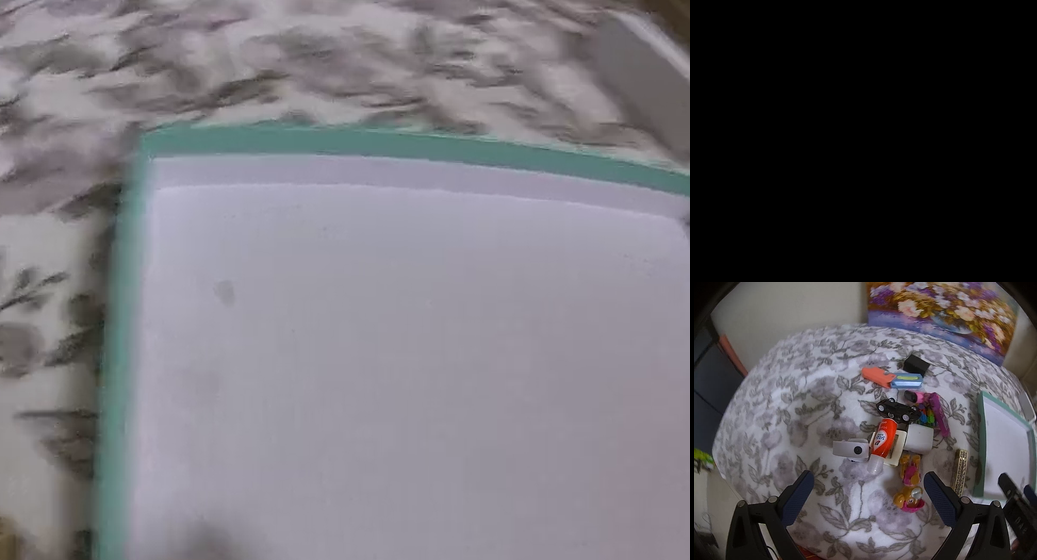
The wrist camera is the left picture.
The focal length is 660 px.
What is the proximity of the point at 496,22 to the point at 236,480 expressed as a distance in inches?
14.50

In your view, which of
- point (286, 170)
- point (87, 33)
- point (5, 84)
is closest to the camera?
point (286, 170)

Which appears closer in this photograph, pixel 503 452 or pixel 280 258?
pixel 503 452

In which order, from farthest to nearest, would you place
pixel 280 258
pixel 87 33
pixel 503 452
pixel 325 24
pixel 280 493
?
pixel 325 24 > pixel 87 33 > pixel 280 258 > pixel 503 452 > pixel 280 493

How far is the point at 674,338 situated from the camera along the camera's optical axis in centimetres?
26.8

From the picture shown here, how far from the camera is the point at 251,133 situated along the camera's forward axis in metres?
0.260

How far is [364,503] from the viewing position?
19.8 centimetres

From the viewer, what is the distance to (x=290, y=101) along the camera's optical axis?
0.328 m

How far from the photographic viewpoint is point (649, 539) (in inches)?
8.09

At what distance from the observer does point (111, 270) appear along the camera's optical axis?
0.802ft

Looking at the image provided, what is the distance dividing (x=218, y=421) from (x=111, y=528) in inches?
2.12

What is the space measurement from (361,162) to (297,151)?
0.091ft

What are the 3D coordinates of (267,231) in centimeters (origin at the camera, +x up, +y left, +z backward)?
(2.0, 3.1, -26.4)

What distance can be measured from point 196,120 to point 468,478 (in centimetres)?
20.6

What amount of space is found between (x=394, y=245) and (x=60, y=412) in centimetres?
14.6

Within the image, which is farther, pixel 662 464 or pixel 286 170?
pixel 286 170

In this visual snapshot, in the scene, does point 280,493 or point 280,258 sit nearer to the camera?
point 280,493

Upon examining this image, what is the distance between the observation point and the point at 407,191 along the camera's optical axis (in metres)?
0.291

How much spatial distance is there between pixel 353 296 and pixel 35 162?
0.522ft

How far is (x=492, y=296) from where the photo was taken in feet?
0.858

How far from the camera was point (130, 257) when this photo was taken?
0.222m

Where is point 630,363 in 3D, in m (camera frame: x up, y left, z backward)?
(-0.028, -0.120, -0.253)

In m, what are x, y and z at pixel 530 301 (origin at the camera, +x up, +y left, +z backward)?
(-0.006, -0.077, -0.264)
